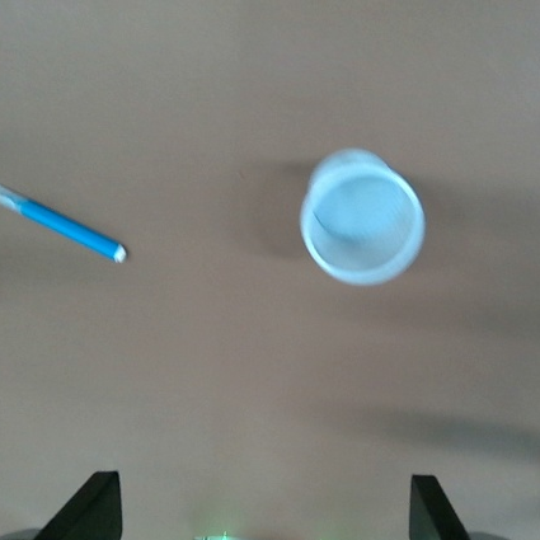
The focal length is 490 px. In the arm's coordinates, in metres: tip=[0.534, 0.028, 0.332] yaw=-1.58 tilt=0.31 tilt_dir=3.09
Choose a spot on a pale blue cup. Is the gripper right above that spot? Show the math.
Pale blue cup: pixel (362, 215)
Where the gripper would land: (293, 225)
Gap right in the image ~ 0.065 m
Gap up in the image ~ 0.011 m
Image right, in the arm's axes = (cos(yaw), sin(yaw)) = (cos(-1.58), sin(-1.58)) = (-0.009, -1.000)
Image up, in the arm's axes = (-sin(yaw), cos(yaw)) = (1.000, -0.009)
Move = gap right * image right + gap up * image up = 0.065 * (-0.009, -1.000) + 0.011 * (1.000, -0.009) = (0.010, -0.065) m
Target = tip + move = (0.534, 0.028) + (0.010, -0.065) = (0.544, -0.037) m
Distance to move = sqrt(0.010**2 + (-0.065)**2) = 0.066 m
Lined up (within 0.02 m)? 0.066 >= 0.02, so no
